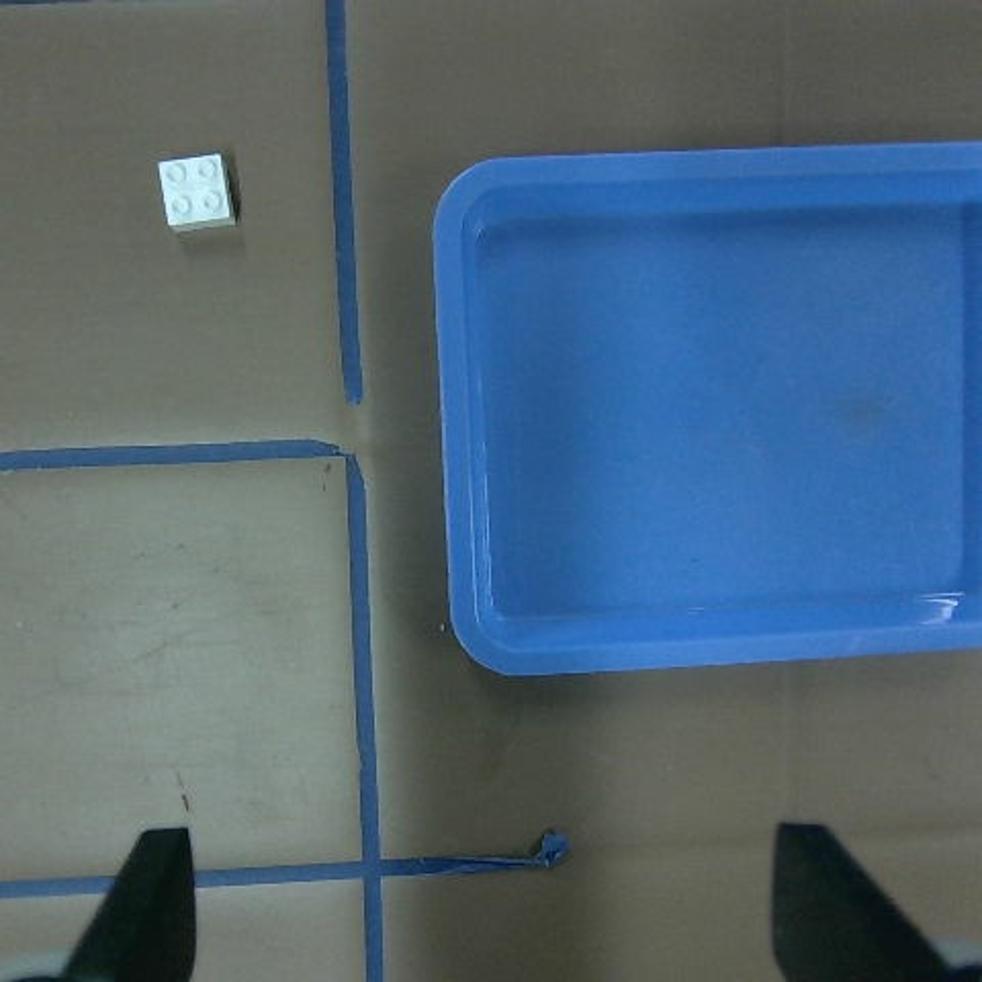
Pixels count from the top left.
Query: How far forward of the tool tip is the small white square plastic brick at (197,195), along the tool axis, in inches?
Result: 13.8 in
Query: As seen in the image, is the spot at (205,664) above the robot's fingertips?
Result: yes
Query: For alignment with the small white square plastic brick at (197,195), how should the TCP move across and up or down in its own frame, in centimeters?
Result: 12.7 cm to the left and 17.3 cm up
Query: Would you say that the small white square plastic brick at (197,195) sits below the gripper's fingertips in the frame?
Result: no
